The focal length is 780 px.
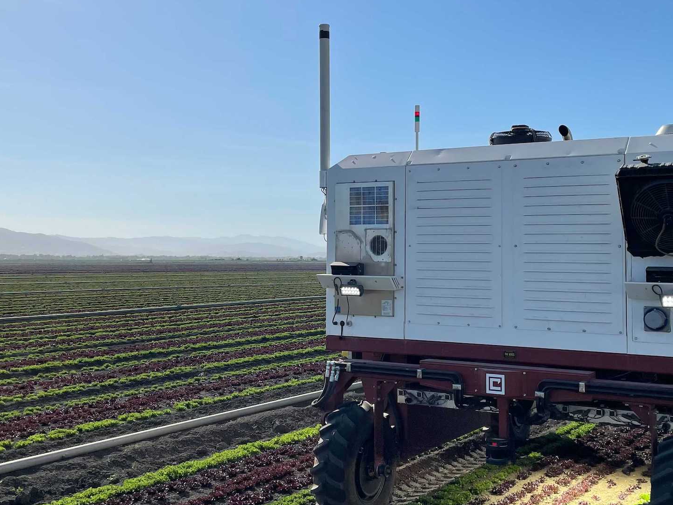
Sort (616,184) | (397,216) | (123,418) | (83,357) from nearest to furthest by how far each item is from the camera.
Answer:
(616,184)
(397,216)
(123,418)
(83,357)

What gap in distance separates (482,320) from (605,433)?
22.2 ft

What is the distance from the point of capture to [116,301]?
4489cm

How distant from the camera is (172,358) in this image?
23.6 m

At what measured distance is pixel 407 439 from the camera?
31.4 feet

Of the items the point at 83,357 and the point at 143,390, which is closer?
the point at 143,390

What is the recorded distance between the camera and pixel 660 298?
25.1 ft

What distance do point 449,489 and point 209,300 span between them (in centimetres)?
3686

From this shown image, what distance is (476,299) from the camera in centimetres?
872

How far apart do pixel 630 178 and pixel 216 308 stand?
114ft

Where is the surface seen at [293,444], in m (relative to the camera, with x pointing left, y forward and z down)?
(0.73, 13.70, 3.30)

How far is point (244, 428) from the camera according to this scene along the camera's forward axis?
49.1ft

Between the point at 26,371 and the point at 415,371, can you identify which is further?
the point at 26,371

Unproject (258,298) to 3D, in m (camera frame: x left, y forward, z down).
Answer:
(4.80, 48.94, 2.87)

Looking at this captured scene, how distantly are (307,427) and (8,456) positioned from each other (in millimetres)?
5189

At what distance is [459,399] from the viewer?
867 cm

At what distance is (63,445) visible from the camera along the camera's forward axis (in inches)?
545

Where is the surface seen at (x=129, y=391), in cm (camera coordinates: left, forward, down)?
(487, 1872, 327)

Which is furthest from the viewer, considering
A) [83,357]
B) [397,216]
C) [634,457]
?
[83,357]

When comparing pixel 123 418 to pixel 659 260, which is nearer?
pixel 659 260

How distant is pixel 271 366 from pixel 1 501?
457 inches

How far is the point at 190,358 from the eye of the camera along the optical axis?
23.4m

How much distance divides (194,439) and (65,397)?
17.4 feet
